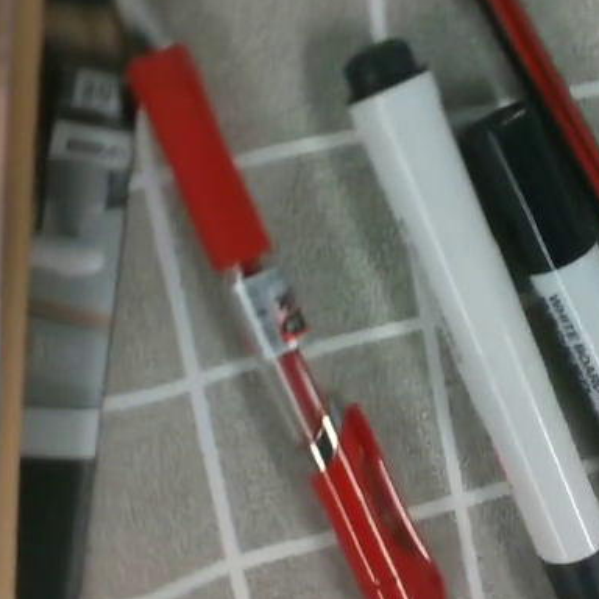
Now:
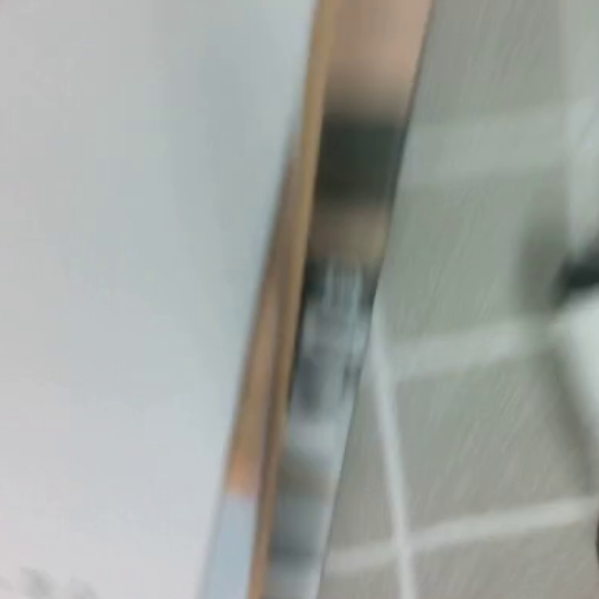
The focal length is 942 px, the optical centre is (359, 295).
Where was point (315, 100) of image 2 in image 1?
out of view
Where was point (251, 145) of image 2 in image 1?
out of view
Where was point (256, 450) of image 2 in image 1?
out of view
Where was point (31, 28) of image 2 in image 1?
out of view
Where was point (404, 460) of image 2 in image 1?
[193, 288]
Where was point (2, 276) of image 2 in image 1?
out of view
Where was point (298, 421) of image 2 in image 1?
[58, 248]
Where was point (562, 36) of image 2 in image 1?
out of view
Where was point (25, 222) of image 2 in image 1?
out of view
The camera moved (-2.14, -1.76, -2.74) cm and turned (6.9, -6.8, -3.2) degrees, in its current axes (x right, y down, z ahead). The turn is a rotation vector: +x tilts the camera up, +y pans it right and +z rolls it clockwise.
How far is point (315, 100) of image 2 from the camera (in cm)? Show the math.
In image 1: out of view, so can't triangulate
Depth ≈ 19.1 cm
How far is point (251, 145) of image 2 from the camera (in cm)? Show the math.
In image 1: out of view, so can't triangulate
Depth ≈ 18.7 cm
